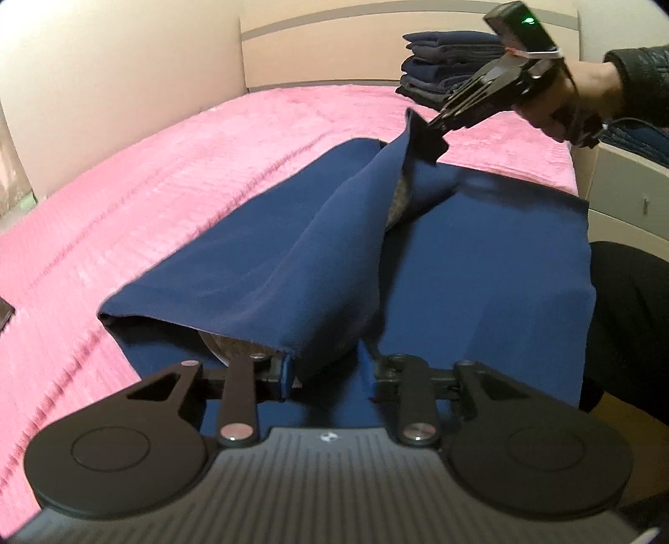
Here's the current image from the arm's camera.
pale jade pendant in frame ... no
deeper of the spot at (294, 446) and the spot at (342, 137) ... spot at (342, 137)
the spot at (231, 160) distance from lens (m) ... 0.574
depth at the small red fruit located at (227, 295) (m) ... not found
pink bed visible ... yes
